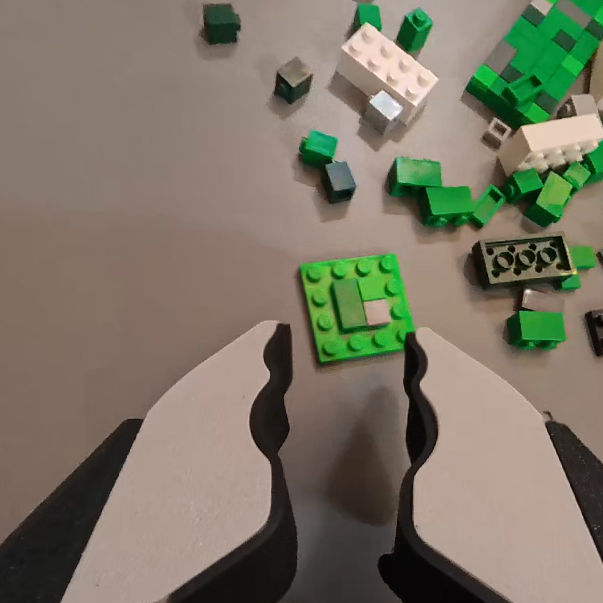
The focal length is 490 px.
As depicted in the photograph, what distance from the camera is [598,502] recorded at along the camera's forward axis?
0.069 meters

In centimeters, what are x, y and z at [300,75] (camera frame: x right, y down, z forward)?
(0.2, -7.2, 17.6)

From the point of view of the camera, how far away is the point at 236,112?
17.8 cm

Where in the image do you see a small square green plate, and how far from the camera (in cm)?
(353, 306), 15.1 cm

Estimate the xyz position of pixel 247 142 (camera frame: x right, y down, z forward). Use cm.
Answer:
(-1.6, -5.0, 17.5)

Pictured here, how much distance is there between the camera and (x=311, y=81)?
187mm

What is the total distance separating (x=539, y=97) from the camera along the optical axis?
191mm

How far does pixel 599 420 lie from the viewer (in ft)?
0.504

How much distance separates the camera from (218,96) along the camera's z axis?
0.179 meters

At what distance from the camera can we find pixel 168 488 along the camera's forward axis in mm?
77

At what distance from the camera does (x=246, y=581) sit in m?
0.065
